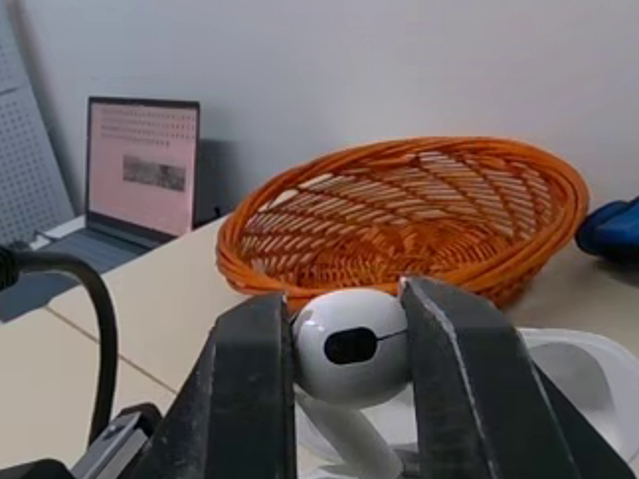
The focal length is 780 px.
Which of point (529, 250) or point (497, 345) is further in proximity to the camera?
point (529, 250)

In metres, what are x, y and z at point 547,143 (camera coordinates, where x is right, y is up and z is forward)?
(0.211, 0.089, 0.726)

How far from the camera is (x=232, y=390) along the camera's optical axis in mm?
73

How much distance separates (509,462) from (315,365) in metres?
0.04

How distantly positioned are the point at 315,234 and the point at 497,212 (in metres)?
0.17

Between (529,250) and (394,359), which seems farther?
(529,250)

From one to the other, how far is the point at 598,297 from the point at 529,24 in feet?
0.85

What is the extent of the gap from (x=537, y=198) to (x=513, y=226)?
31 millimetres

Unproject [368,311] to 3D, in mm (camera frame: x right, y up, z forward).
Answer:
(6, -9, 98)

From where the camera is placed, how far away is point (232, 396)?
0.07 metres

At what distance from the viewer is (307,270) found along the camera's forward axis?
693 mm

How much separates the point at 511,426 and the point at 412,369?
0.03 m

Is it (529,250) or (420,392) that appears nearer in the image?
(420,392)

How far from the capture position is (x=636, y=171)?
2.214ft

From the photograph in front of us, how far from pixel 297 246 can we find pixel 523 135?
0.24m

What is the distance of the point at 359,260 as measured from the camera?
2.292 ft

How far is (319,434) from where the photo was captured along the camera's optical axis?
0.11 m

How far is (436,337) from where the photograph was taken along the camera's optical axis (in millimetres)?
85

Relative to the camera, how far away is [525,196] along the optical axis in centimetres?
67.5

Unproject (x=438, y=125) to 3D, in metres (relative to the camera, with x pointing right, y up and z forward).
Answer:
(0.123, 0.119, 0.811)

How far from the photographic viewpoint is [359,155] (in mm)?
756
